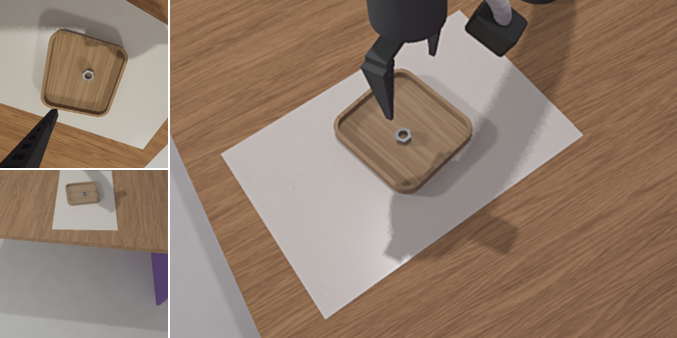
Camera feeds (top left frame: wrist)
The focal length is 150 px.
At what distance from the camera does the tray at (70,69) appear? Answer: 28.5 cm
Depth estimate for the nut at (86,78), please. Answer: 28.2 cm
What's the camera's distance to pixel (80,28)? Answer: 25.7 cm
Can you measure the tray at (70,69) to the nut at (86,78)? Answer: 3.3 cm
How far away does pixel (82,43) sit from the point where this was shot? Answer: 26.4 cm
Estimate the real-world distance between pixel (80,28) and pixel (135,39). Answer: 9.6 cm
